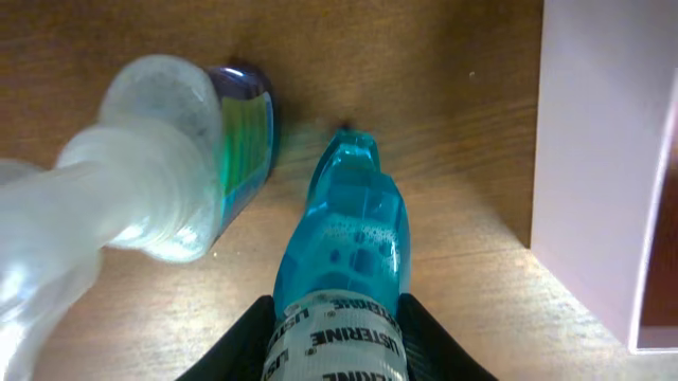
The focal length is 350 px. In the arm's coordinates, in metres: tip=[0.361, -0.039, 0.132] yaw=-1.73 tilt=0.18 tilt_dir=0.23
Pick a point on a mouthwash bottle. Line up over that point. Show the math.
Mouthwash bottle: pixel (344, 243)
Going straight down, the gripper lands at: (353, 181)
Gap right in the image ~ 0.001 m
Gap up in the image ~ 0.017 m, ignoring height (the point only appears below the landing spot because of the viewpoint)
Image right, in the arm's axes = (cos(yaw), sin(yaw)) = (cos(-1.73), sin(-1.73)) = (-0.159, -0.987)
Image up, in the arm's axes = (-sin(yaw), cos(yaw)) = (0.987, -0.159)
Move = gap right * image right + gap up * image up = 0.001 * (-0.159, -0.987) + 0.017 * (0.987, -0.159) = (0.017, -0.004) m
New position = tip + move = (0.361, -0.039) + (0.017, -0.004) = (0.378, -0.043) m
Distance to move = sqrt(0.017**2 + (-0.004)**2) = 0.017 m
Already lined up (within 0.02 m)? 0.017 < 0.02, so yes
